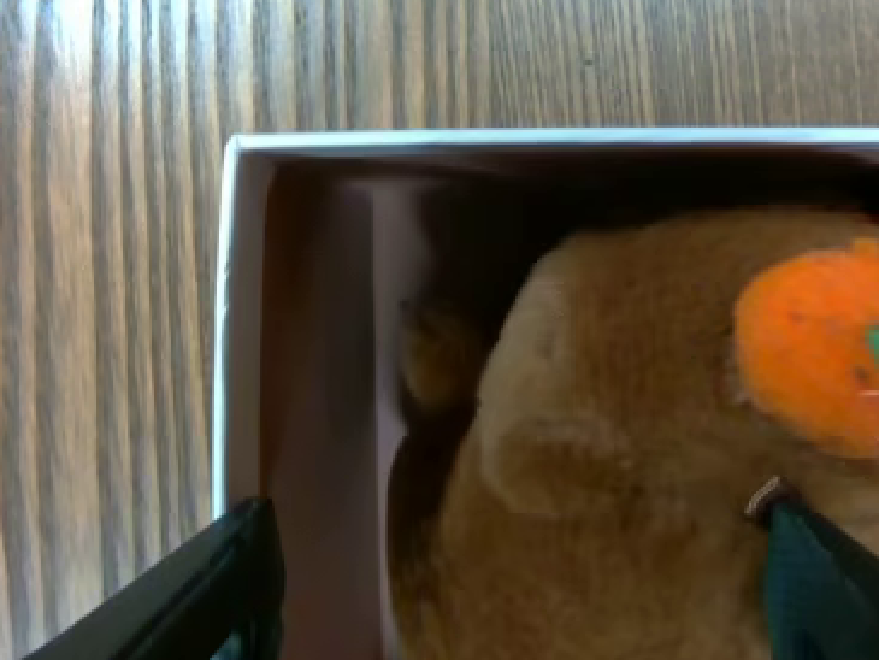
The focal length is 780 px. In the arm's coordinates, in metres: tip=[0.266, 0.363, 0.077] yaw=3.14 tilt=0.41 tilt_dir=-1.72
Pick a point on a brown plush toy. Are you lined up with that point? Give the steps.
Brown plush toy: at (733, 350)
Going straight down, the gripper lands at: (524, 513)
Offset right in the picture ≈ 0.026 m
Offset up in the picture ≈ 0.022 m
Picture right, in the arm's axes = (cos(yaw), sin(yaw)) = (cos(3.14), sin(3.14)) = (-1.000, 0.002)
Picture up, in the arm's axes = (-sin(yaw), cos(yaw)) = (-0.002, -1.000)
Move = offset right × picture right + offset up × picture up = 0.026 × (-1.000, 0.002) + 0.022 × (-0.002, -1.000) = (-0.026, -0.022) m
New position = tip + move = (0.266, 0.363) + (-0.026, -0.022) = (0.240, 0.341) m
Length of the move = √((-0.026)² + (-0.022)²) = 0.034 m
Lined up (within 0.02 m)? 0.034 ≥ 0.02, so no
